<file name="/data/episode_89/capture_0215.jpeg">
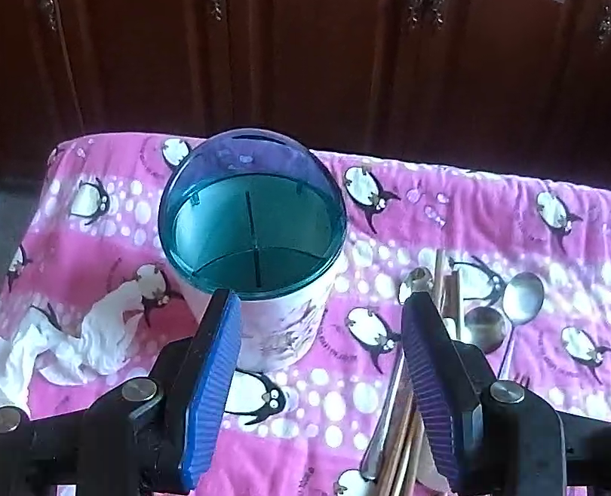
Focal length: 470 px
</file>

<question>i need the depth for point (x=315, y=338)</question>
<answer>37.4cm</answer>
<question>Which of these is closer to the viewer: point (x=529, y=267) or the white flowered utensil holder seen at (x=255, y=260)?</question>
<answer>the white flowered utensil holder seen at (x=255, y=260)</answer>
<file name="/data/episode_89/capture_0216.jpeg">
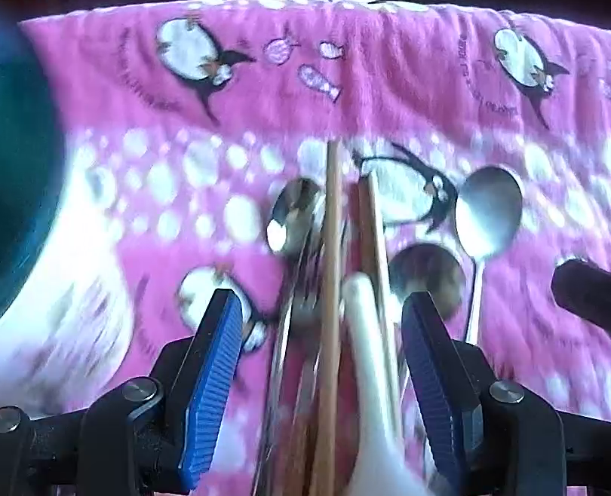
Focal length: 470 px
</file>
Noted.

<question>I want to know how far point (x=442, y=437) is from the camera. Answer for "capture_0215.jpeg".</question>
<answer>8.2cm</answer>
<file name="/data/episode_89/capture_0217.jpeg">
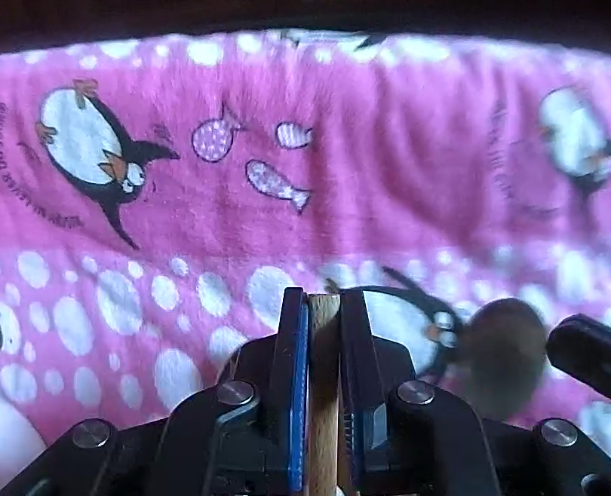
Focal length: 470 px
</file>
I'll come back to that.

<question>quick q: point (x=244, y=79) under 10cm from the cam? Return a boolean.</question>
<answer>false</answer>
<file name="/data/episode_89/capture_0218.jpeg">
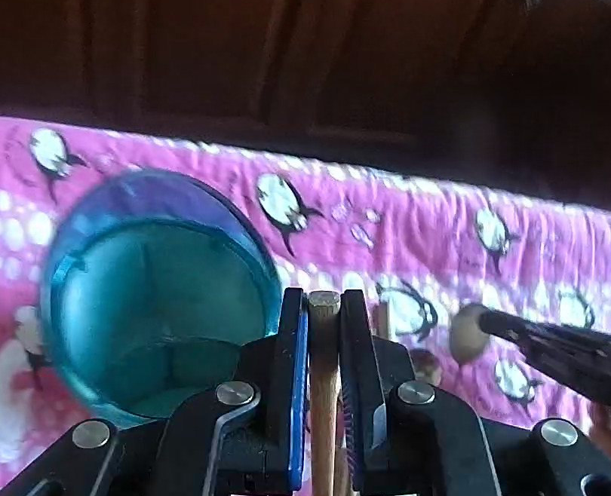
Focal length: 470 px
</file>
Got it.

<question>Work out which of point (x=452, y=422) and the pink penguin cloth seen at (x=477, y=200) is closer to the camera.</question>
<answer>point (x=452, y=422)</answer>
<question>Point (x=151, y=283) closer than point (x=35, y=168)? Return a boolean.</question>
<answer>true</answer>
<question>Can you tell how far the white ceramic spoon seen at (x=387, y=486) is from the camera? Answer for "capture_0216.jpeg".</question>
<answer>16.6cm</answer>
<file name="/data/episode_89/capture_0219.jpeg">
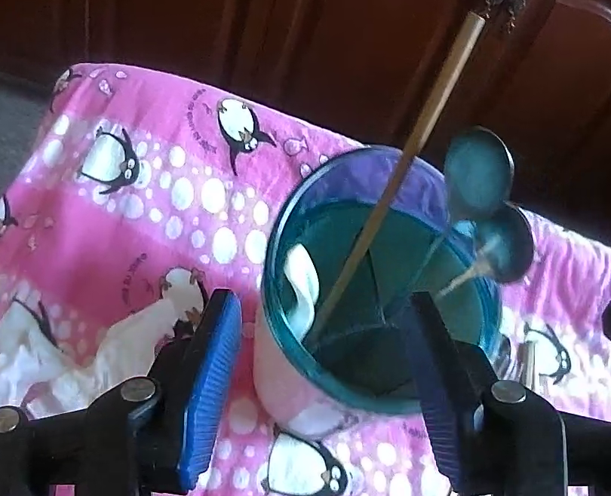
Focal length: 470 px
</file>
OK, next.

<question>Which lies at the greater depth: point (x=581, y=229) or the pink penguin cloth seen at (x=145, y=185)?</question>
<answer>point (x=581, y=229)</answer>
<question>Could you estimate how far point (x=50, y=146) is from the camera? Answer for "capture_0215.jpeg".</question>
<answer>111.7cm</answer>
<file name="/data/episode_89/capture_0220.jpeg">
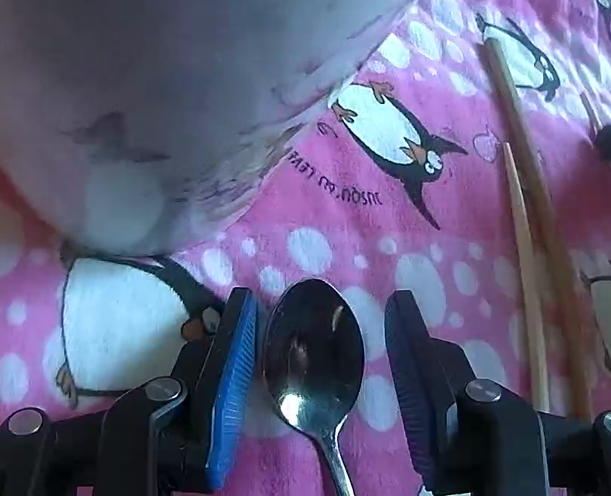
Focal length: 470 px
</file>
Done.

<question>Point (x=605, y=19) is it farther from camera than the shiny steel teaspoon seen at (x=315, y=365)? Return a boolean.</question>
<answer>true</answer>
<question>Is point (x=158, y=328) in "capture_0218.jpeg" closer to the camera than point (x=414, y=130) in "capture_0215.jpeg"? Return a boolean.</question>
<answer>true</answer>
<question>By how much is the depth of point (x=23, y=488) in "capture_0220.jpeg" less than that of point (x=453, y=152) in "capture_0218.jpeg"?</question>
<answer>113.2cm</answer>
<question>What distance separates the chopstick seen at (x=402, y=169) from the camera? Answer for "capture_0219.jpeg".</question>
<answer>22.4cm</answer>
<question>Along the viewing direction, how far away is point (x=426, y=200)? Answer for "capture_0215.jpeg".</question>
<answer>43.0cm</answer>
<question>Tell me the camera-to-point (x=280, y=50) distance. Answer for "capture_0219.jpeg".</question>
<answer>86.7cm</answer>
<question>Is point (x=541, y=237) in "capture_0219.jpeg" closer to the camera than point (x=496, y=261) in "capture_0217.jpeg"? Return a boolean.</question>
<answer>false</answer>
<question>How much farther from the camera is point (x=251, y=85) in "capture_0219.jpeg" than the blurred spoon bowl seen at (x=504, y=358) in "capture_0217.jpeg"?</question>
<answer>77.6cm</answer>
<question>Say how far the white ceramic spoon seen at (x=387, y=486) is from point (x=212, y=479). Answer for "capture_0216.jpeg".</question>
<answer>7.2cm</answer>
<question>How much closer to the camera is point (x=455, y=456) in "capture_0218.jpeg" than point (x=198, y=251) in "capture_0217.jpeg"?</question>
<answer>9.7cm</answer>
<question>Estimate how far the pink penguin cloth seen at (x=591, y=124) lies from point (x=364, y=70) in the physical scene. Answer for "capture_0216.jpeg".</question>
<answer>15.1cm</answer>
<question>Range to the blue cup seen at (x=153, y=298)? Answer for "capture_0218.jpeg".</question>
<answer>25.6cm</answer>
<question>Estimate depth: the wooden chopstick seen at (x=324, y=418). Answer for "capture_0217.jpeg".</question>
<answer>12.1cm</answer>
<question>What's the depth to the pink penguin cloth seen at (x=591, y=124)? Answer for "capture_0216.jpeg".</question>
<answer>24.8cm</answer>
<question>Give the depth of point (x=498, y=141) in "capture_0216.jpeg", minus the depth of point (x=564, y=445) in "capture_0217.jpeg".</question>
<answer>18.0cm</answer>
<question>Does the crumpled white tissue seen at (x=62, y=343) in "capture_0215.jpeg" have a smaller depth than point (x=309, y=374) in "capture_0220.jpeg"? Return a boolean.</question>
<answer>false</answer>
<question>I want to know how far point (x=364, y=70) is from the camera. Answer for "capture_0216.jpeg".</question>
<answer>24.0cm</answer>
